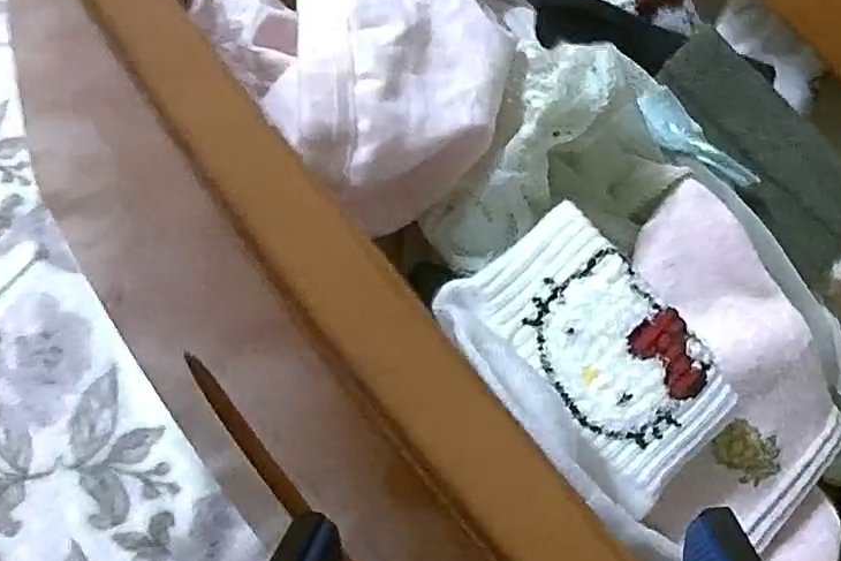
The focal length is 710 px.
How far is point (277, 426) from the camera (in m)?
0.139
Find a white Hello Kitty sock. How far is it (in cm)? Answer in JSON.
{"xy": [637, 381], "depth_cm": 16.1}
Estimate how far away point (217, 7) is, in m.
0.181
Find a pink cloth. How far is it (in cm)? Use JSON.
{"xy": [381, 75], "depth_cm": 14.6}
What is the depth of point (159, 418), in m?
0.334
